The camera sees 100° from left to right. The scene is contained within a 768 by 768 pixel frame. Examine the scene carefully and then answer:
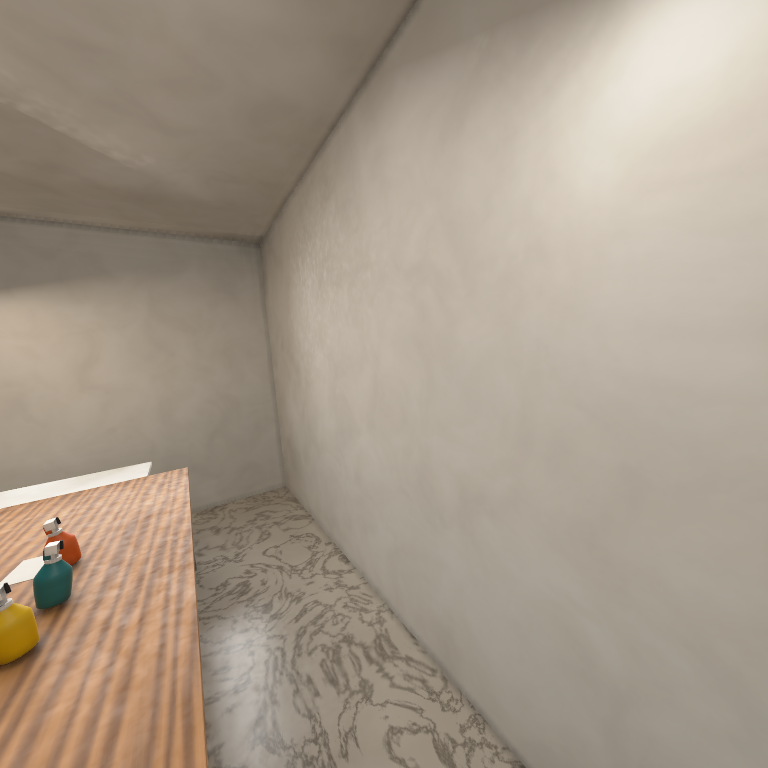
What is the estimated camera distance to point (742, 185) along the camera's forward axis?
1.802 feet

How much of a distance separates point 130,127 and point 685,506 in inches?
104.04

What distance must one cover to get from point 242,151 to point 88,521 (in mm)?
2174

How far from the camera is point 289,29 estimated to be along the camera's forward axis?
1188 millimetres

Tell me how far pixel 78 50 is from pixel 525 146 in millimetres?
1696

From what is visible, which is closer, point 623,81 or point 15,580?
point 623,81

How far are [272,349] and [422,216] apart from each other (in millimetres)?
2623

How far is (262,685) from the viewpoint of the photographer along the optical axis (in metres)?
1.47

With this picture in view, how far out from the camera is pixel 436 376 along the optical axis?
1.27 metres

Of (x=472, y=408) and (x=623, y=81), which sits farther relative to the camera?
(x=472, y=408)

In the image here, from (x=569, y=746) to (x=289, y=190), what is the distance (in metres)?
3.14

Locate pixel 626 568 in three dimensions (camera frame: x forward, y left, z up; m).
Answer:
(0.775, -0.589, -0.448)

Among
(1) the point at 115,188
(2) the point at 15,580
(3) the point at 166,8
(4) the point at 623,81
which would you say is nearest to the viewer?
(4) the point at 623,81

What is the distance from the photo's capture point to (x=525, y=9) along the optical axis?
816 millimetres

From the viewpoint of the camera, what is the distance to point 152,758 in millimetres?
621

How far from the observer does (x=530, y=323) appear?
908 mm

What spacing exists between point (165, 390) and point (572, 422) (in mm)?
3372

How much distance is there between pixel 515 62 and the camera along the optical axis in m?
0.85

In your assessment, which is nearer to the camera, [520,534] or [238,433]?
[520,534]

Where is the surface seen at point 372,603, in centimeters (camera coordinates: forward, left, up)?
(189.7, 6.8, -130.5)

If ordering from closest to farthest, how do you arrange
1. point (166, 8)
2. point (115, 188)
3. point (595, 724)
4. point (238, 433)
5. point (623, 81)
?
point (623, 81)
point (595, 724)
point (166, 8)
point (115, 188)
point (238, 433)

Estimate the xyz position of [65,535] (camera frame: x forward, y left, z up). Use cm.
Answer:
(124.5, 124.2, -59.1)

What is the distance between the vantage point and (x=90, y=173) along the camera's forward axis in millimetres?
1973
